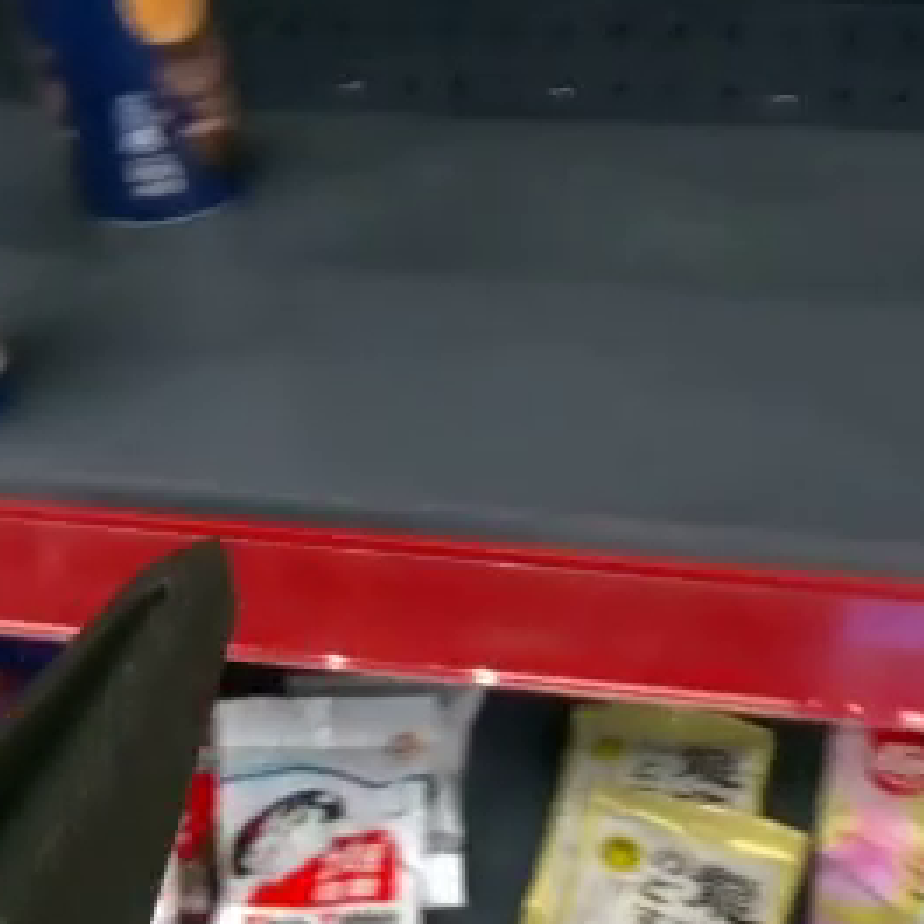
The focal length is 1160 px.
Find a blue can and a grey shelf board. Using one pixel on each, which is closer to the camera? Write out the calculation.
Blue can: pixel (131, 57), depth ~ 41.9 cm
Grey shelf board: pixel (775, 344), depth ~ 38.1 cm
Compare the depths: 38.1 < 41.9
Closer to the camera: grey shelf board
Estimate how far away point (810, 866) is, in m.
0.72
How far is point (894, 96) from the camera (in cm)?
50.6
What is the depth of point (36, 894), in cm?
8.4
